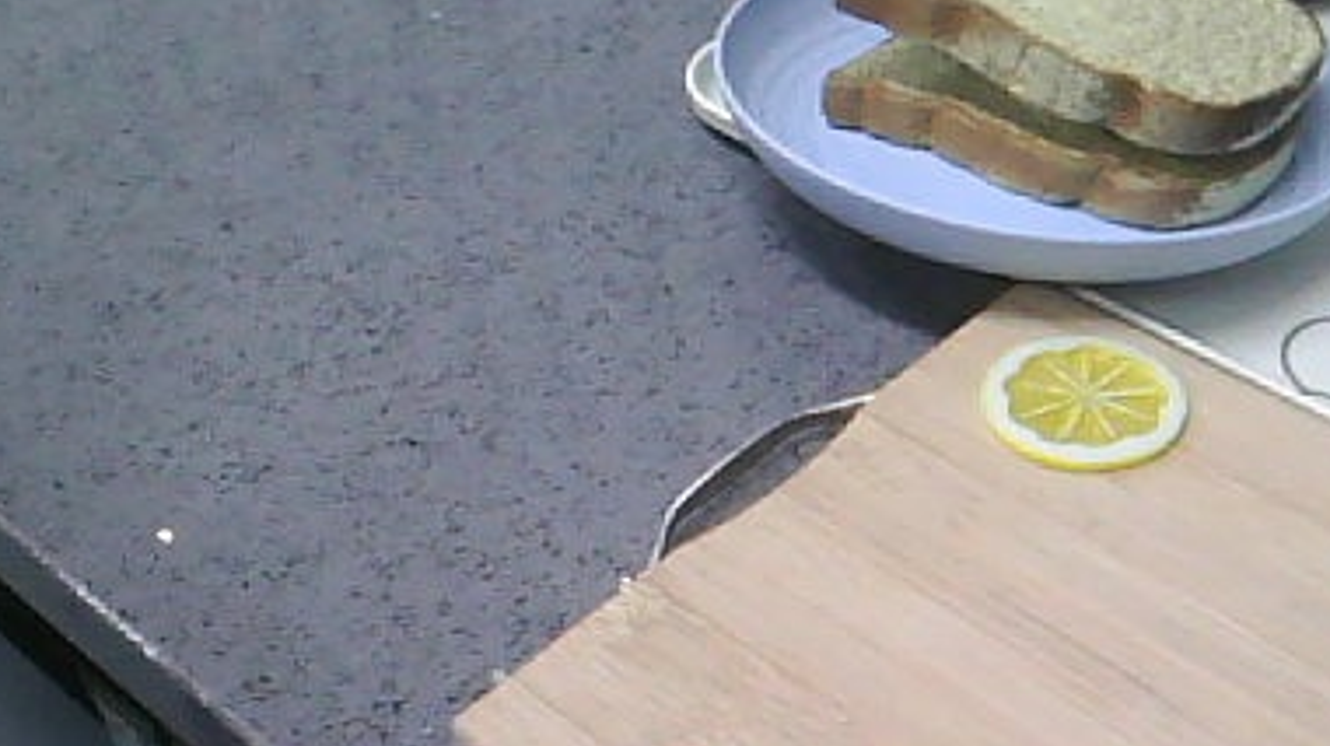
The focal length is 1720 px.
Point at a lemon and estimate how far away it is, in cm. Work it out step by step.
Pixel: (1079, 404)
Endpoints: (981, 402), (1188, 402)
Size in the image = 1188 − 981 = 207 px
True size ≈ 5.9 cm
Distance = focal length × true size / size in the image = 1720 × 5.9 / 207 = 49.0 cm
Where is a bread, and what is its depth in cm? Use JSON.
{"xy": [1118, 29], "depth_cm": 54.8}
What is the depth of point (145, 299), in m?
0.564
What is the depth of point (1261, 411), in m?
0.496
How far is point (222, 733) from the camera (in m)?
0.448
